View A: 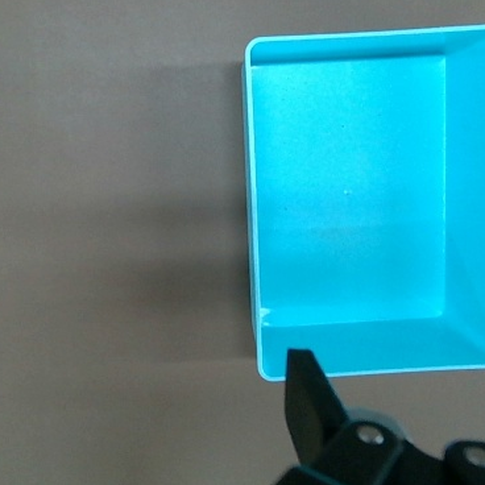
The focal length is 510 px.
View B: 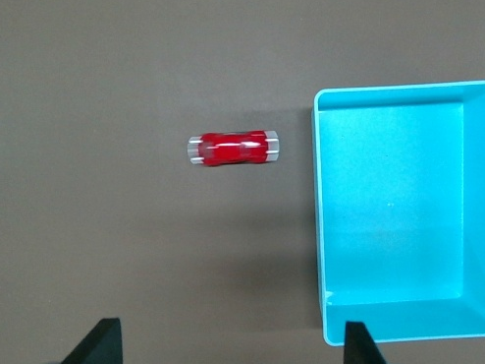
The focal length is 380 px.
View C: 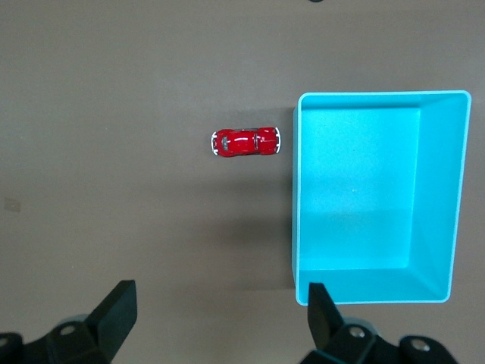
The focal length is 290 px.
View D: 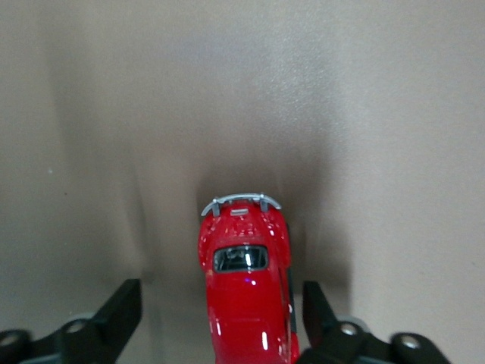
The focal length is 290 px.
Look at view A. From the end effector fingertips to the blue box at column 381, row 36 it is 16 in.
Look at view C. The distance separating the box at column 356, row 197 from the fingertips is 17 in.
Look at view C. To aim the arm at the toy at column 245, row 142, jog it 1 in to the right and 3 in up.
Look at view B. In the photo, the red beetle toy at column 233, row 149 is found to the left of the gripper.
